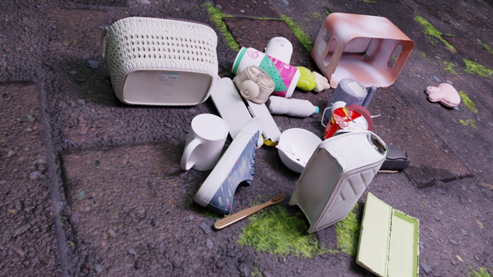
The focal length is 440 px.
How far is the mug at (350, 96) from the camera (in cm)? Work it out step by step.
Opposite edges: (346, 78), (323, 122)
Physical size across the view ≈ 13.2 cm
Apparent size = √((346 - 323)² + (122 - 78)²) = 50 px
Depth = focal length · physical size / apparent size = 440 · 13.2 / 50 = 116.2 cm
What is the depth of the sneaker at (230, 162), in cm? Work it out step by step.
Opposite edges: (263, 122), (204, 206)
Physical size across the view ≈ 20.4 cm
Apparent size = √((263 - 204)² + (206 - 122)²) = 103 px
Depth = focal length · physical size / apparent size = 440 · 20.4 / 103 = 87.1 cm
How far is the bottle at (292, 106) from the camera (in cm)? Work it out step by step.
Opposite edges: (265, 103), (319, 111)
Physical size across the view ≈ 13.6 cm
Apparent size = √((319 - 265)² + (111 - 103)²) = 55 px
Depth = focal length · physical size / apparent size = 440 · 13.6 / 55 = 108.8 cm
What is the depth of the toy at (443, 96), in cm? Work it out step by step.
Opposite edges: (426, 88), (461, 99)
Physical size across the view ≈ 12.0 cm
Apparent size = √((461 - 426)² + (99 - 88)²) = 37 px
Depth = focal length · physical size / apparent size = 440 · 12.0 / 37 = 142.7 cm
